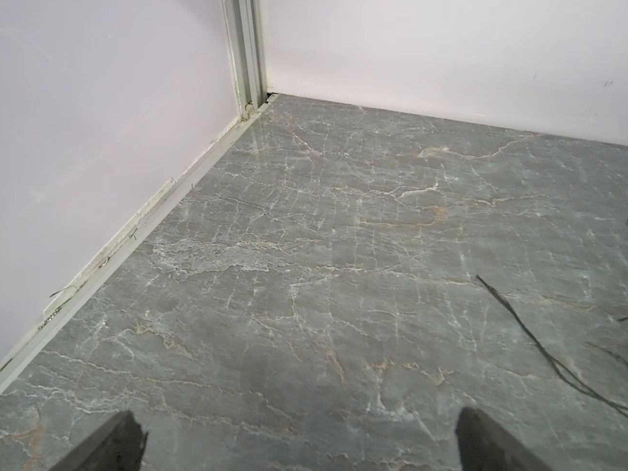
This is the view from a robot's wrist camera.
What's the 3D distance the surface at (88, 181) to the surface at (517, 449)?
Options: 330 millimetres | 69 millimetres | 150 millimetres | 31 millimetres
330 millimetres
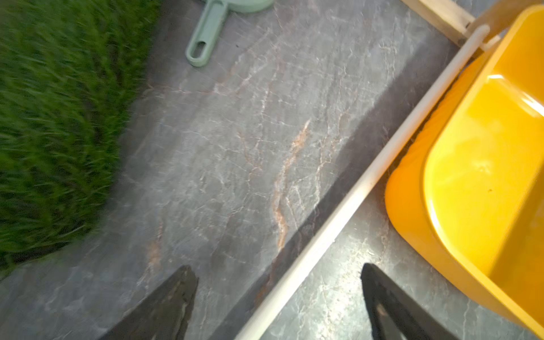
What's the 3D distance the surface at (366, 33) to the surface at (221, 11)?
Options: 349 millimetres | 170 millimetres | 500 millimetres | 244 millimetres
170 millimetres
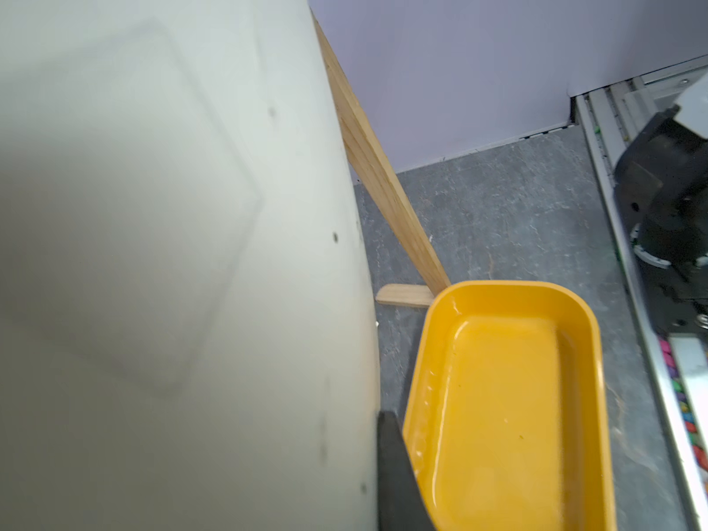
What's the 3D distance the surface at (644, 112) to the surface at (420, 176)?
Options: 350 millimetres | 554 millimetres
350 millimetres
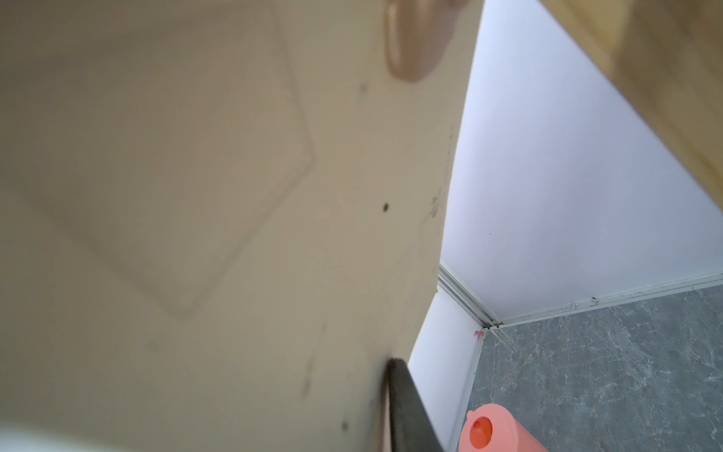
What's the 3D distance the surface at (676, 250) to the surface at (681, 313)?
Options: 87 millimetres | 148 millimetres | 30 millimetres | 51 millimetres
87 millimetres
